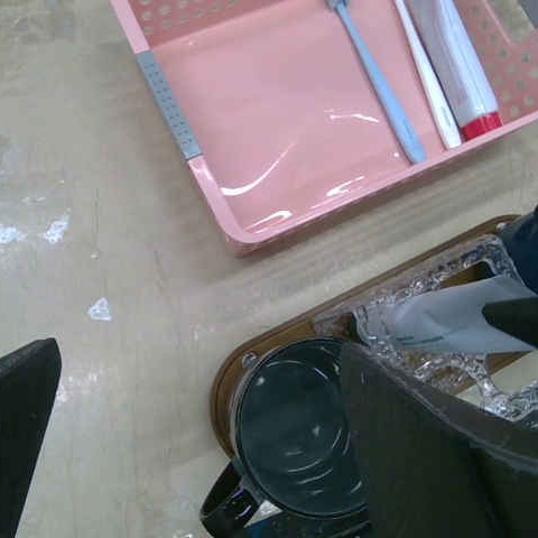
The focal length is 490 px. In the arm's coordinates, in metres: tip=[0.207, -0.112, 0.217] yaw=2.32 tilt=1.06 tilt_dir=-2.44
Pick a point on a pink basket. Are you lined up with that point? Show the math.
Pink basket: pixel (250, 66)
Spot straight below the gripper: (188, 367)
Gap right in the image ≈ 0.048 m
Gap up in the image ≈ 0.249 m
Image right, in the arm's axes = (cos(yaw), sin(yaw)) = (cos(2.32), sin(2.32)) = (-0.681, 0.732)
Image up, in the arm's axes = (-sin(yaw), cos(yaw)) = (-0.732, -0.681)
Move = gap right * image right + gap up * image up = 0.048 * (-0.681, 0.732) + 0.249 * (-0.732, -0.681) = (-0.215, -0.134) m
New position = tip + move = (0.207, -0.112) + (-0.215, -0.134) = (-0.008, -0.246) m
Distance to move = sqrt((-0.215)^2 + (-0.134)^2) = 0.253 m
Lined up (within 0.02 m)? 0.253 >= 0.02, so no
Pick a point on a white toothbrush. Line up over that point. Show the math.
White toothbrush: pixel (442, 114)
Spot straight below the gripper: (188, 367)
Gap right in the image ≈ 0.210 m
Gap up in the image ≈ 0.210 m
Image right, in the arm's axes = (cos(yaw), sin(yaw)) = (cos(2.32), sin(2.32)) = (-0.681, 0.732)
Image up, in the arm's axes = (-sin(yaw), cos(yaw)) = (-0.732, -0.681)
Move = gap right * image right + gap up * image up = 0.210 * (-0.681, 0.732) + 0.210 * (-0.732, -0.681) = (-0.297, 0.011) m
New position = tip + move = (0.207, -0.112) + (-0.297, 0.011) = (-0.090, -0.101) m
Distance to move = sqrt((-0.297)^2 + 0.011^2) = 0.297 m
Lined up already (within 0.02 m)? 0.297 >= 0.02, so no
